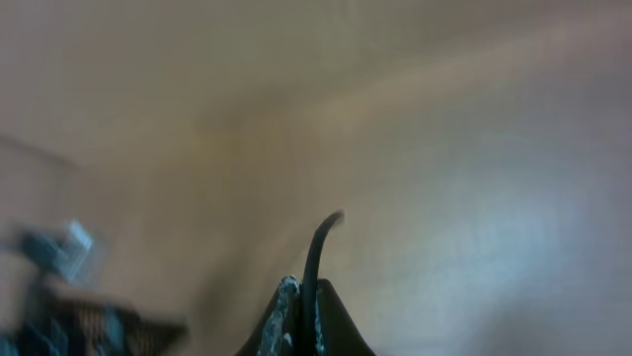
Query: Please tell me the depth of the spot at column 234, row 274 as seen from the camera. Report lengths in mm.
Result: The spot at column 234, row 274 sits about 480 millimeters away.
Query: The spot at column 117, row 331 is how far from the camera in mm?
Result: It's roughly 243 millimeters from the lens.
Query: What distance is the spot at column 410, row 144 from the camera at in mm?
Result: Approximately 409 millimeters.
